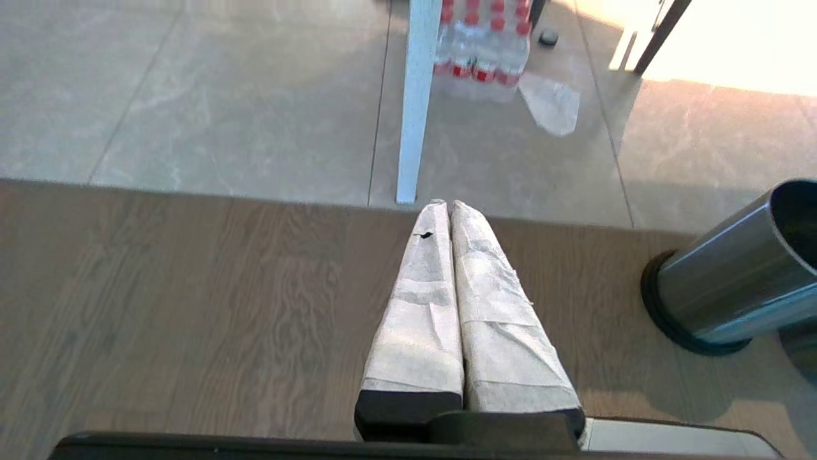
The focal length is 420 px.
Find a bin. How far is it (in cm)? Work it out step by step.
Position in the image: (727, 288)
Opposite edges: (719, 224), (779, 327)
Span in the image = √((779 − 719)² + (327 − 224)²) = 119 px
True span ≈ 19.0 cm
Depth = focal length × true span / span in the image = 420 × 19.0 / 119 = 67.1 cm
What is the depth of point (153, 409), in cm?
69.3
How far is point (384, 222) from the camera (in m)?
0.90
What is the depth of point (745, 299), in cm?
66.6
